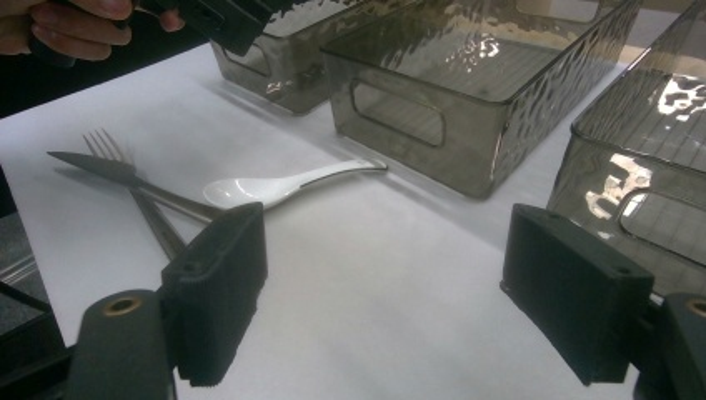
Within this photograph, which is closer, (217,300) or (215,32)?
(217,300)

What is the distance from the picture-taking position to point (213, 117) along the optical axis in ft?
1.207

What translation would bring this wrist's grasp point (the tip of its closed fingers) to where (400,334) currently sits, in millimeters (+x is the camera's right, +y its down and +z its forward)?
(16, 63, 76)

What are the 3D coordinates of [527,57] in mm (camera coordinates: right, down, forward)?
(188, -153, 388)

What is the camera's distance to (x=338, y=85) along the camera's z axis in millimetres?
281

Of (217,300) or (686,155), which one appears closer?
(217,300)

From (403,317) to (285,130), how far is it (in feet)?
0.693

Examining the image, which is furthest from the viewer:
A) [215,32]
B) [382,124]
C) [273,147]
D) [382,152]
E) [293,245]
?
[273,147]

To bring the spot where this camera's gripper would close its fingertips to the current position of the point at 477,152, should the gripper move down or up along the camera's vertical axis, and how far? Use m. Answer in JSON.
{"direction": "up", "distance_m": 0.036}

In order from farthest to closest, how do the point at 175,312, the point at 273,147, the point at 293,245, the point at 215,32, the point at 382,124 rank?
the point at 273,147
the point at 382,124
the point at 293,245
the point at 215,32
the point at 175,312

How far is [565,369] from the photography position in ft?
0.552

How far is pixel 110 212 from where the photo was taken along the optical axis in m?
0.282

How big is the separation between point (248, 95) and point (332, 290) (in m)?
0.266

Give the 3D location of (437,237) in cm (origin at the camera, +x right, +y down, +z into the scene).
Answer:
(5.4, 2.4, 23.1)

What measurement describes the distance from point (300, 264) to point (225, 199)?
79 millimetres

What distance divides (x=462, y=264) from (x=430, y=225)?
34mm

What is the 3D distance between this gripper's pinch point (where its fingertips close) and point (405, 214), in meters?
0.138

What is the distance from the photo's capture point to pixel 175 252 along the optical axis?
0.797 ft

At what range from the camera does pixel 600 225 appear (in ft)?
0.610

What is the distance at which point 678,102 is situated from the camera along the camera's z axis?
0.301 meters

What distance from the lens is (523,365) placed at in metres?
0.171

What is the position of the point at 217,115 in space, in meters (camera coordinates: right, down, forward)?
(-0.138, -0.086, 0.369)

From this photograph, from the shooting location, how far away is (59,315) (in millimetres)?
218

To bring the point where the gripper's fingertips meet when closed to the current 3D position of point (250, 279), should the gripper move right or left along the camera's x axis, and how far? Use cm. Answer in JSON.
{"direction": "left", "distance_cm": 3.3}

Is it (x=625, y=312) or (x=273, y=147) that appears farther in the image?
(x=273, y=147)

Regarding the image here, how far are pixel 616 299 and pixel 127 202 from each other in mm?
318

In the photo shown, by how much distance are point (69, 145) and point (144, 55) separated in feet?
0.816
